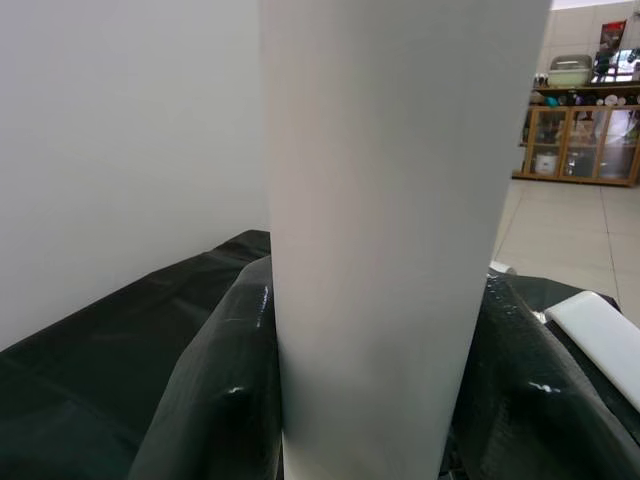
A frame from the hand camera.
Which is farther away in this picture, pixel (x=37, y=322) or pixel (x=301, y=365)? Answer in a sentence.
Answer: Between pixel (x=37, y=322) and pixel (x=301, y=365), the one lying at greater depth is pixel (x=37, y=322).
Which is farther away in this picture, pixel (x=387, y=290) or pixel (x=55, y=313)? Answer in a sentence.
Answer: Between pixel (x=387, y=290) and pixel (x=55, y=313), the one lying at greater depth is pixel (x=55, y=313).
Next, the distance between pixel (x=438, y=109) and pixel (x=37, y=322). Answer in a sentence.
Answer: A string stretched from pixel (x=438, y=109) to pixel (x=37, y=322) would measure 62.3 centimetres.
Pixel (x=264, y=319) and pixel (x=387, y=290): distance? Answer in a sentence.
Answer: In the real scene, pixel (x=264, y=319) and pixel (x=387, y=290) are separated by 2.1 centimetres, point to point.
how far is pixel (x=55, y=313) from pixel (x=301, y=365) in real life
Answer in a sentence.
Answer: Measured in 3D, the distance from pixel (x=301, y=365) to pixel (x=55, y=313) is 60.3 centimetres.
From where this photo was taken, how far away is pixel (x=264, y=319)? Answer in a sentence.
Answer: From where the picture was taken, pixel (x=264, y=319) is about 6.5 centimetres away.
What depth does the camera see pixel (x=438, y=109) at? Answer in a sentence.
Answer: From the look of it, pixel (x=438, y=109) is 5.5 centimetres from the camera.
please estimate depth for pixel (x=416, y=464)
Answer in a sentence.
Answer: The distance between the camera and pixel (x=416, y=464) comes out to 6.8 centimetres.
